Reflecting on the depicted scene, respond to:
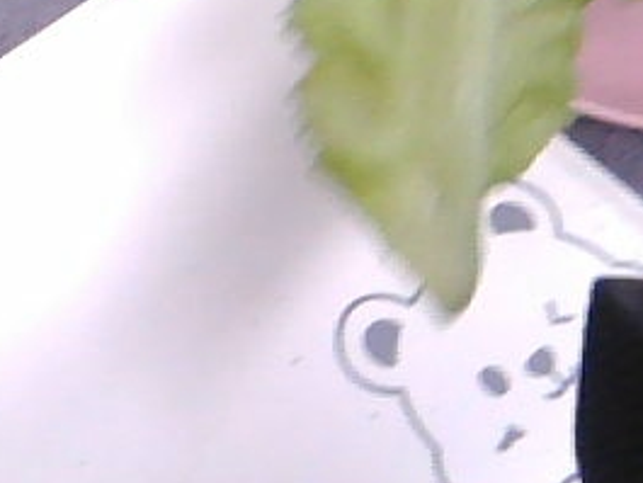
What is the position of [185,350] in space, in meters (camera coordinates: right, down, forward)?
(-0.046, 0.037, 0.416)

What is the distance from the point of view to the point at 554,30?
0.705 ft

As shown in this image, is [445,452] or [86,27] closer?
[445,452]

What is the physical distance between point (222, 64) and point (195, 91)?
0.02m

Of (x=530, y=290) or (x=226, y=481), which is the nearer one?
(x=226, y=481)

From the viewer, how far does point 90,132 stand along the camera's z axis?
1.454 feet

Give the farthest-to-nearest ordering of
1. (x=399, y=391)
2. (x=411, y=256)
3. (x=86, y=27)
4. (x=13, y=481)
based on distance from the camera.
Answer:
(x=86, y=27)
(x=399, y=391)
(x=13, y=481)
(x=411, y=256)

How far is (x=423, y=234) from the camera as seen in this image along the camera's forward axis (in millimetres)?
203

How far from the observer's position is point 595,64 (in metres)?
0.47

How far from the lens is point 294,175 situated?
0.45 m

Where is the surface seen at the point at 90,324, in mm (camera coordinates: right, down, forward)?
(-79, 28, 416)

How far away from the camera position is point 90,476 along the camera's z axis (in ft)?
1.30

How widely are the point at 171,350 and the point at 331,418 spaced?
0.06 meters

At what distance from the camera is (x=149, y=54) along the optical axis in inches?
18.07

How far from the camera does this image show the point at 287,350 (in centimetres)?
42.0

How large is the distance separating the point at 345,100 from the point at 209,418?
0.731 ft

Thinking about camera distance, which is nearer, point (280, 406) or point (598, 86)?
point (280, 406)

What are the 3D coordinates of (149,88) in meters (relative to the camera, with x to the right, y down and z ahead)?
(-0.066, -0.058, 0.453)

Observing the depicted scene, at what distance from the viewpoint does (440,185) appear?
0.20 m

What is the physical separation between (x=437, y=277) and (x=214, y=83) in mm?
273

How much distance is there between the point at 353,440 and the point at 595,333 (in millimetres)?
305

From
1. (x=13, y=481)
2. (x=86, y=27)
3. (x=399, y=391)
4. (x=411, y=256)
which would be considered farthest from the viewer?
(x=86, y=27)

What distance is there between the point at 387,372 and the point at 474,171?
0.23 metres
